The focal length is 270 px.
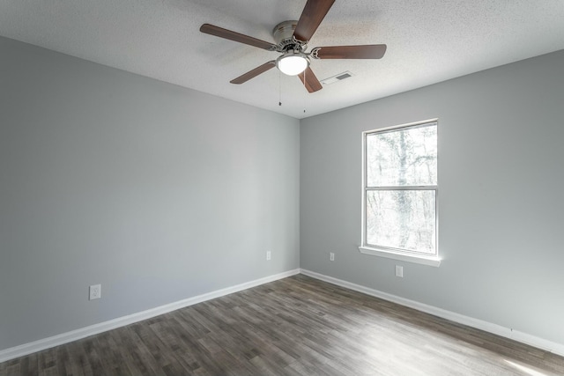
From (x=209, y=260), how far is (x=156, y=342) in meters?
1.10

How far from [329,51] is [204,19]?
0.92 meters

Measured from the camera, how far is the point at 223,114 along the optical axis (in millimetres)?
3537

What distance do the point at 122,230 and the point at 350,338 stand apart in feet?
7.97

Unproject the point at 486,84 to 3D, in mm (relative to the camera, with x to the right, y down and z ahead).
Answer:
(2013, -1017, 2660)

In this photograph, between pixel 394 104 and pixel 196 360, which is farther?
pixel 394 104

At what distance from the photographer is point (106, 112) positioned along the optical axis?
2.65 meters

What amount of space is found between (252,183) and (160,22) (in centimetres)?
227

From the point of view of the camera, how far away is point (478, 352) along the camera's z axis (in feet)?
7.34

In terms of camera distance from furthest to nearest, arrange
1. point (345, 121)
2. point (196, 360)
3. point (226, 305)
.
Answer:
point (345, 121)
point (226, 305)
point (196, 360)

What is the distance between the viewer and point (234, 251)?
3.63m

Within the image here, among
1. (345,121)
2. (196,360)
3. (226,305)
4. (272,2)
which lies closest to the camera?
(272,2)

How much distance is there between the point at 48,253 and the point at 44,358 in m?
0.83

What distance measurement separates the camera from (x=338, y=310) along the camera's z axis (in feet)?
9.98

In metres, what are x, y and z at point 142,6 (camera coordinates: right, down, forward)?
(-0.93, -1.21, 1.79)

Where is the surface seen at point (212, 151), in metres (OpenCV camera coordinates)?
(-0.88, -0.47, 3.43)

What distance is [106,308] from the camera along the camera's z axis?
2594 mm

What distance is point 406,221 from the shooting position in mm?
3287

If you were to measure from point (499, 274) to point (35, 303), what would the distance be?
414 cm

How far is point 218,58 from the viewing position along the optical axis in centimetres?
246

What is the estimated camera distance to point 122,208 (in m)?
2.72

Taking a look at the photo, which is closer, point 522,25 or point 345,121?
point 522,25

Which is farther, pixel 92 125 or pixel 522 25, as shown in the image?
pixel 92 125
